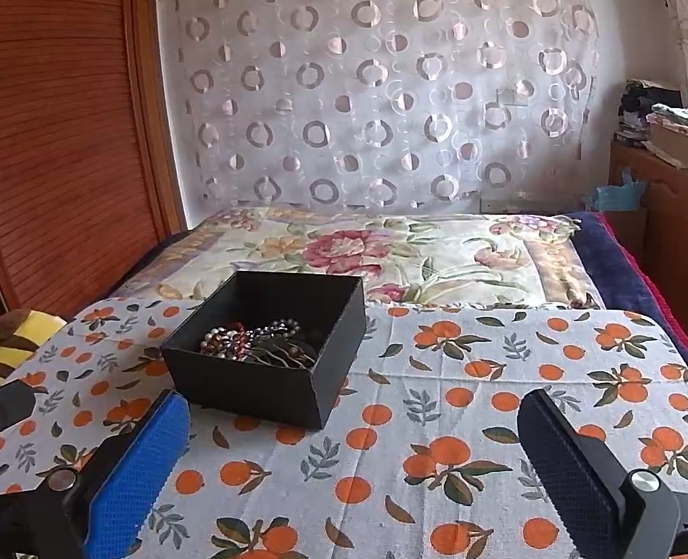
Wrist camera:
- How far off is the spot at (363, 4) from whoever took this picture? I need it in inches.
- around 67.5 inches
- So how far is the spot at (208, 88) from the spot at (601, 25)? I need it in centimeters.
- around 219.1 centimeters
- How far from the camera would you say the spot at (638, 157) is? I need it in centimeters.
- around 149.6 centimeters
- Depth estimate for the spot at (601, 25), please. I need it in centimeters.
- around 148.7 centimeters
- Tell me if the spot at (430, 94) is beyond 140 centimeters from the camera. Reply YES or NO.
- YES
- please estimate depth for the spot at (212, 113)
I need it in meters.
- around 2.101 meters
